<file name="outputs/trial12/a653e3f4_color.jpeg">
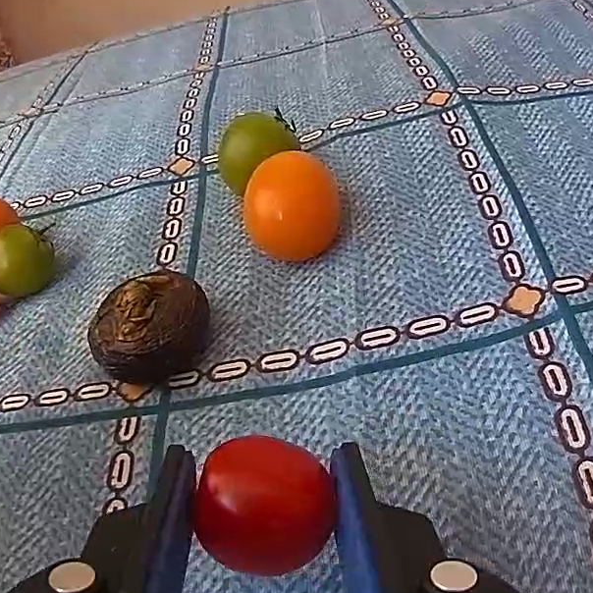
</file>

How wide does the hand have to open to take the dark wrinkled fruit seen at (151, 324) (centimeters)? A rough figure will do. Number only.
4
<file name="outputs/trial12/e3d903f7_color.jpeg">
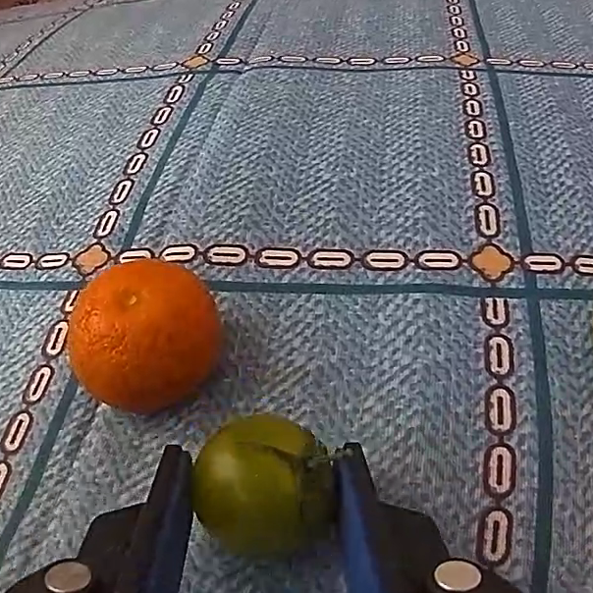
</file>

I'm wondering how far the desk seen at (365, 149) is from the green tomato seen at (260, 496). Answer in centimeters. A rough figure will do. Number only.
14
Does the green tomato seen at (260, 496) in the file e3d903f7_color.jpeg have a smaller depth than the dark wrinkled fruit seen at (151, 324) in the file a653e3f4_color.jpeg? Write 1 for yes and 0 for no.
1
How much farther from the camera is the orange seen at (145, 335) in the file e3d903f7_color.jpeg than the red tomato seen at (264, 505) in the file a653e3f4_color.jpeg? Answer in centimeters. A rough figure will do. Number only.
3
